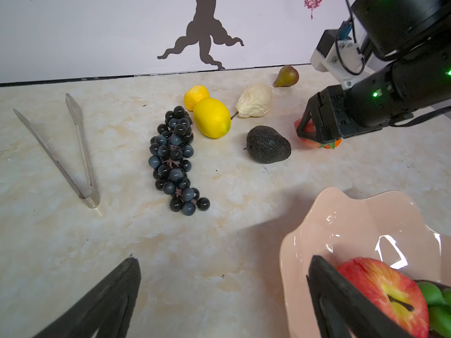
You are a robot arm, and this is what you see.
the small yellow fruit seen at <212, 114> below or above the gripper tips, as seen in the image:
Above
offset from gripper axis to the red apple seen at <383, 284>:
145 mm to the right, 80 mm down
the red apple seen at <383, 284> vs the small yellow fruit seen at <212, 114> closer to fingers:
The red apple
